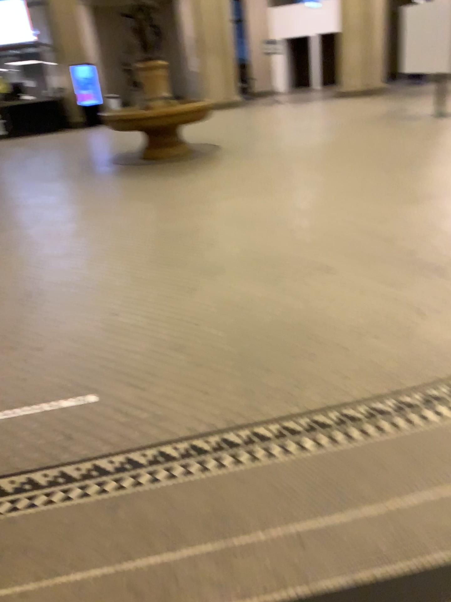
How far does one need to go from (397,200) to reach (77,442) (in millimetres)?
3840

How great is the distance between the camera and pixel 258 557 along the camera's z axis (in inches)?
57.7

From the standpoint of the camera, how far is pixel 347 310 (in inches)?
110

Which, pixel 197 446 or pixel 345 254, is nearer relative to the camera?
pixel 197 446

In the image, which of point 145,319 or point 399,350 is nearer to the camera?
point 399,350

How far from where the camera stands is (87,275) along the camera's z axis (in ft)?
12.3

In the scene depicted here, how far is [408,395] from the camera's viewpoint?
2047mm

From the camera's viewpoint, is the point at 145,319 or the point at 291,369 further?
the point at 145,319

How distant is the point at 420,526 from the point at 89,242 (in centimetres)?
368

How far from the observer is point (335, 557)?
4.69ft

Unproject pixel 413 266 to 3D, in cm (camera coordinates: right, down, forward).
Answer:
(127, -19, 331)

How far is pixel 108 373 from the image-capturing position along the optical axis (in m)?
2.47

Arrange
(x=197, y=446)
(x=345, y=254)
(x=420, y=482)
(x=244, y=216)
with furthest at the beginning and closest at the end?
(x=244, y=216), (x=345, y=254), (x=197, y=446), (x=420, y=482)

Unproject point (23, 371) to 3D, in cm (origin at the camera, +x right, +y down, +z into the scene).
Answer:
(-104, 40, 256)

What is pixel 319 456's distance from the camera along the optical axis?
70.9 inches

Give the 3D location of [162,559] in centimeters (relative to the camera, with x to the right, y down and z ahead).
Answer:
(-19, 80, 149)

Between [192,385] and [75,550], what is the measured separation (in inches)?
35.6

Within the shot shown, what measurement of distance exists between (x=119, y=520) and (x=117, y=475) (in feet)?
0.65

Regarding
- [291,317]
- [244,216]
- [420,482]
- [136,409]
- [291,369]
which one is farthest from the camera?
[244,216]

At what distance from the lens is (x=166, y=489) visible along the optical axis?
174 centimetres

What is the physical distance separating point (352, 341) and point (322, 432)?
73 cm

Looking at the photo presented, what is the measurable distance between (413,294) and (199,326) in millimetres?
1280

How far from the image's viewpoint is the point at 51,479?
1838mm
